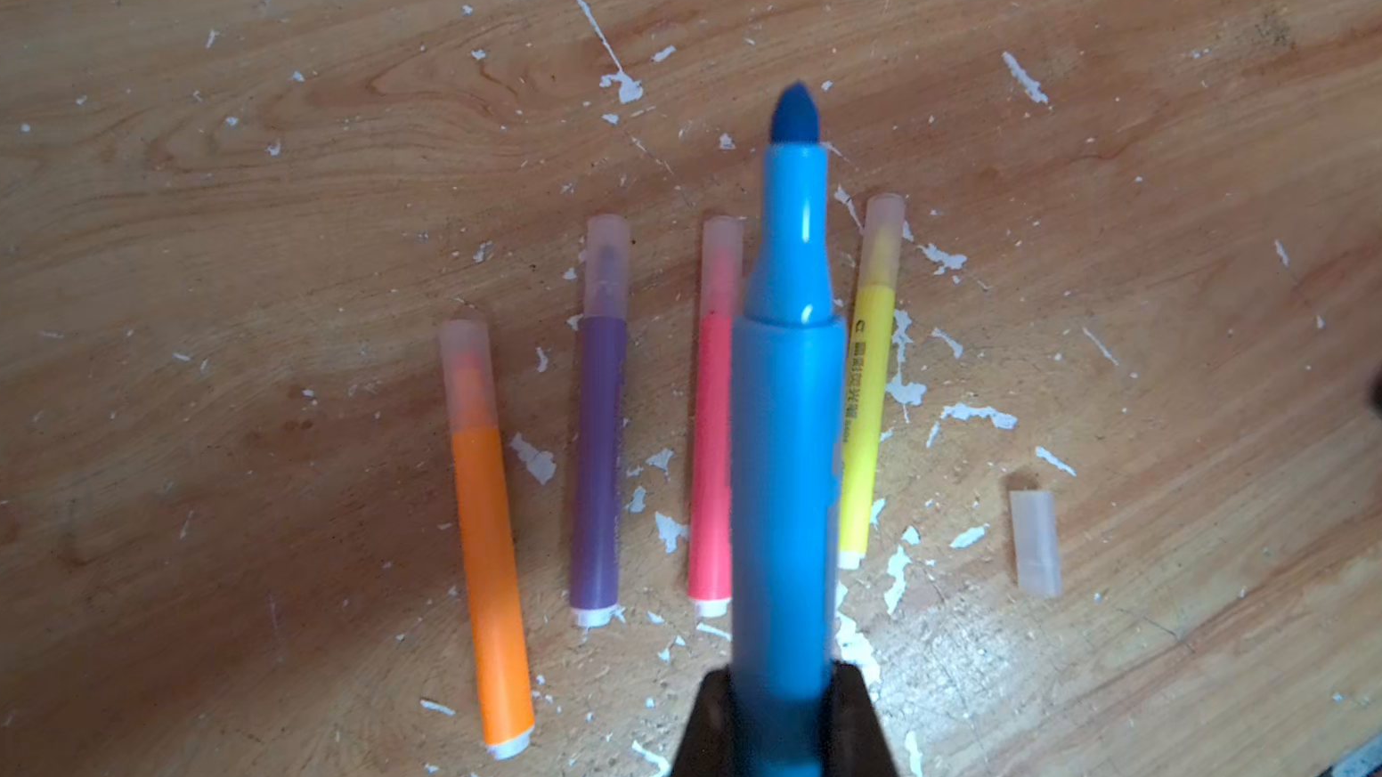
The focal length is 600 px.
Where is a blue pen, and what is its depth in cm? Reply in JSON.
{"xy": [788, 332], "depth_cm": 7.3}
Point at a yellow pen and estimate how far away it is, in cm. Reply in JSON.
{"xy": [883, 225], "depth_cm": 23.8}
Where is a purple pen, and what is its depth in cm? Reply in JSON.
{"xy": [610, 232], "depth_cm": 22.2}
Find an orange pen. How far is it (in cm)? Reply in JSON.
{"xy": [480, 477], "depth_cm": 20.3}
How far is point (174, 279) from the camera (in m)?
0.21
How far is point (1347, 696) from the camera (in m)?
0.24
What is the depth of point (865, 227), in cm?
24.1
